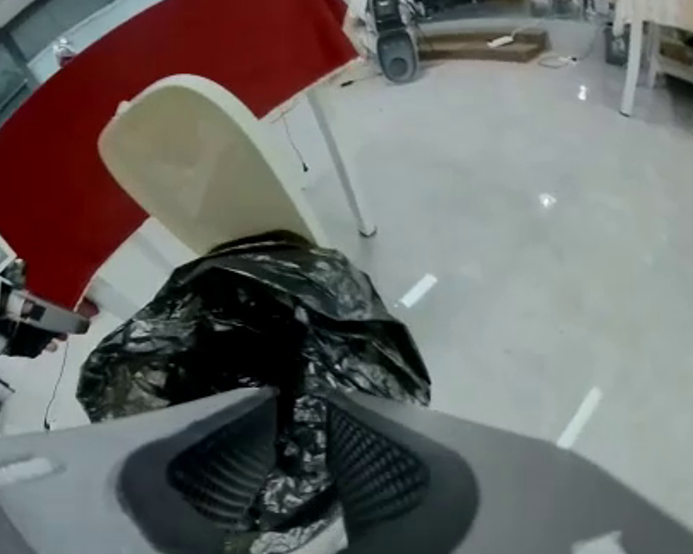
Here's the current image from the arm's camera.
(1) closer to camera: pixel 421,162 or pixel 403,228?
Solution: Of the two, pixel 421,162 and pixel 403,228, the one nearest the camera is pixel 403,228.
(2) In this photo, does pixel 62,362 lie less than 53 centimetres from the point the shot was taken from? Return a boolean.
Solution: False
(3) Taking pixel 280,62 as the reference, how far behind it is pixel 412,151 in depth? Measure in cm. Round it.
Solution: The depth of pixel 412,151 exceeds that of pixel 280,62 by 76 centimetres.
